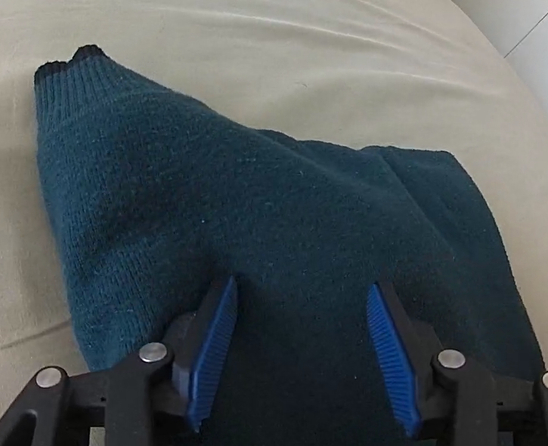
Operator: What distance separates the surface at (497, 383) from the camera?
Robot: I'd say 6.7 centimeters.
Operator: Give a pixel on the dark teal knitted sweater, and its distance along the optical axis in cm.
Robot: (275, 231), 12.9 centimeters
